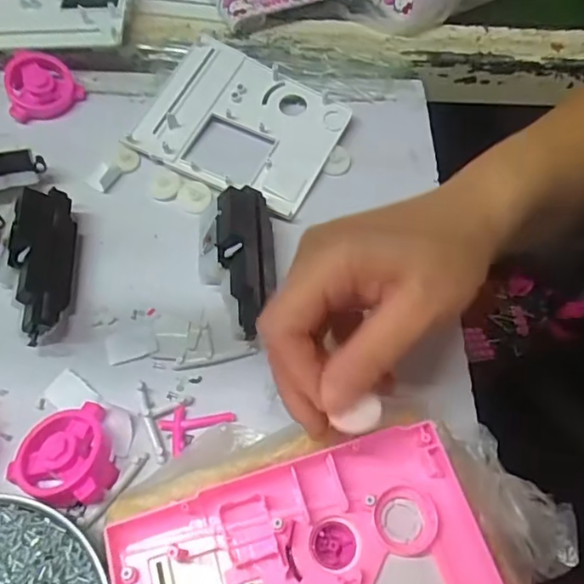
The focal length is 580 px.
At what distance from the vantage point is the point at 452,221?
0.841 ft

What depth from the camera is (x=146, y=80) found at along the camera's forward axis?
460mm

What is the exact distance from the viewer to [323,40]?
474 millimetres

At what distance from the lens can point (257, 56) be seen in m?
0.465

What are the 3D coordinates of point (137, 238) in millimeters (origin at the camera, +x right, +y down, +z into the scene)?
(-106, -37, 397)

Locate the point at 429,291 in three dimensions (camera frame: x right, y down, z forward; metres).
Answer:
(0.057, 0.000, 0.240)

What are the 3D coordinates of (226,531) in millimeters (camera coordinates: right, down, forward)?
(-31, 113, 273)

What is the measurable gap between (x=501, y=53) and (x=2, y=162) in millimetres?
396

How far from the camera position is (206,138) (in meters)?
0.434

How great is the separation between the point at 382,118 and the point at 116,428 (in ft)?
0.988

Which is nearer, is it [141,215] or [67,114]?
[141,215]

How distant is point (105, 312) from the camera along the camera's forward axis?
0.365m

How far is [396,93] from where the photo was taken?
0.465 m

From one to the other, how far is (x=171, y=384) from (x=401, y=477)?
142mm

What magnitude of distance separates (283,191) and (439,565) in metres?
0.254

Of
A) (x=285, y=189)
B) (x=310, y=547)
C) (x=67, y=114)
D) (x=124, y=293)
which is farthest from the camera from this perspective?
(x=67, y=114)

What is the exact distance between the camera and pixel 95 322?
1.186 ft

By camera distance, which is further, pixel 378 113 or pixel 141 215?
pixel 378 113

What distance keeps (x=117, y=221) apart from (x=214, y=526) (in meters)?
0.222

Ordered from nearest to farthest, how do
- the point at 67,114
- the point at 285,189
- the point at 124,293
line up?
the point at 124,293 < the point at 285,189 < the point at 67,114

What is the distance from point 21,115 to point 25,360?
0.199m

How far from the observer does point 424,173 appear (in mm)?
427
